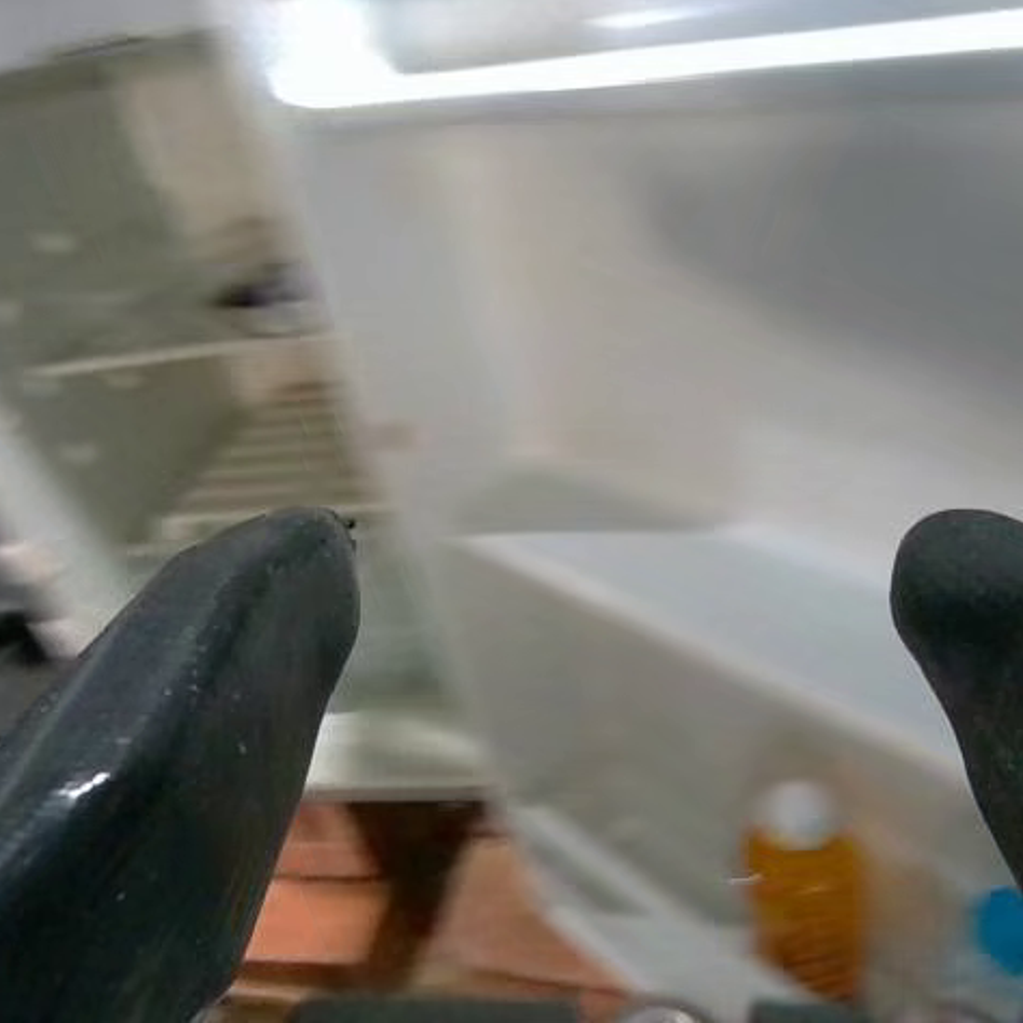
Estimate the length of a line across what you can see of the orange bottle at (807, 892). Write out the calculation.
True size ~ 5.9 cm
Endpoints: (752, 901), (859, 885)
Apparent size = sqrt((859 - 752)**2 + (901 - 885)**2) = 108 px
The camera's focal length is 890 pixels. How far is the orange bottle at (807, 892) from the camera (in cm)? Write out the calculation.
Distance from the camera = focal length * true size / apparent size = 890 * 5.9 / 108 = 48.6 cm
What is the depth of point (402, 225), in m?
0.395
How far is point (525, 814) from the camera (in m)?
0.605
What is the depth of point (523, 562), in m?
0.454
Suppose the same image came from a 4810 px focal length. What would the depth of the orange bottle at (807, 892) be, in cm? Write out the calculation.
Distance from the camera = focal length * true size / apparent size = 4810 * 5.9 / 108 = 262.8 cm
